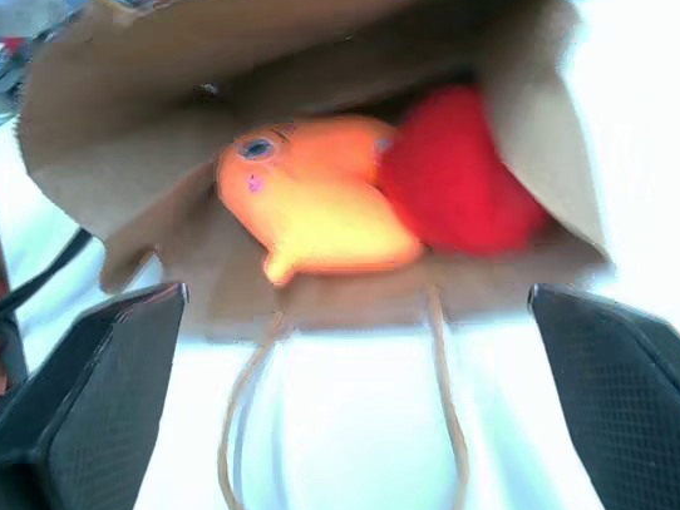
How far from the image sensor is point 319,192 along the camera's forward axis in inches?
8.40

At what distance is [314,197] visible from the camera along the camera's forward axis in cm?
21.2

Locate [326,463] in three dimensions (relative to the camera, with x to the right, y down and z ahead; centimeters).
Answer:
(-0.5, 8.0, 18.8)

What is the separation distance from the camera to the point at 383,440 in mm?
186

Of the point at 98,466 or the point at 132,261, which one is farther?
the point at 132,261

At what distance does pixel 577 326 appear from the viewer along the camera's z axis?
8.6cm

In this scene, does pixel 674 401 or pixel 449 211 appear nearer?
pixel 674 401

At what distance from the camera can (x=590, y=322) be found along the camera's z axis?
0.269ft

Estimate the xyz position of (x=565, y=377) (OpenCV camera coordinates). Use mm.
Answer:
(41, 22, 90)

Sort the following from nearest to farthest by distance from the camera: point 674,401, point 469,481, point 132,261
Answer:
point 674,401 < point 469,481 < point 132,261

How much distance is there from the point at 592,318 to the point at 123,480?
7.7 centimetres

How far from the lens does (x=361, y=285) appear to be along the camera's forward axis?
0.737 feet

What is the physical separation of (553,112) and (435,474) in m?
0.127

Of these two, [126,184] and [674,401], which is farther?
[126,184]

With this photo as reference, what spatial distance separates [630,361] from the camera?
0.071 meters

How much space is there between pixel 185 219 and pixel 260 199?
0.055 meters

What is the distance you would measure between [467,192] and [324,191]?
6.4 cm

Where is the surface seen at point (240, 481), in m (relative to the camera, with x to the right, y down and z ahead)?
(-0.039, 0.090, 0.193)

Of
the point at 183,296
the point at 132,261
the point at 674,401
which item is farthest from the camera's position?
the point at 132,261

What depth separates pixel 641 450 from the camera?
68mm

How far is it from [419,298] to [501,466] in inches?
2.97

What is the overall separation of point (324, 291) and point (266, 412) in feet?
0.195

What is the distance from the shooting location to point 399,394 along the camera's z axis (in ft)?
0.637
